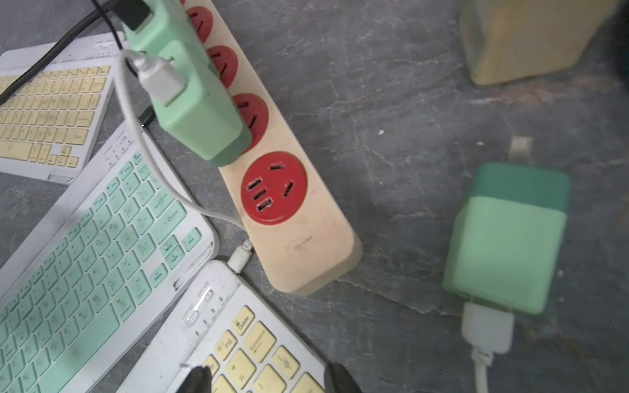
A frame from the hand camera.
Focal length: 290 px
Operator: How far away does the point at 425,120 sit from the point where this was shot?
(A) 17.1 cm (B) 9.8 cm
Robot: (A) 17.1 cm
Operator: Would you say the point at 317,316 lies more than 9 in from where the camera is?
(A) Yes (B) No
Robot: (B) No
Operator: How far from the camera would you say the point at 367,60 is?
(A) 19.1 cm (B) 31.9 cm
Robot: (A) 19.1 cm
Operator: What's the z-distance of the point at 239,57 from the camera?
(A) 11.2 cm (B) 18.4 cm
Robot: (B) 18.4 cm
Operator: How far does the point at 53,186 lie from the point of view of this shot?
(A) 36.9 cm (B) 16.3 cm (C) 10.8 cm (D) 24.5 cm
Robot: (D) 24.5 cm
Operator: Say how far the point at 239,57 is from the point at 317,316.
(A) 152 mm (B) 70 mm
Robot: (A) 152 mm
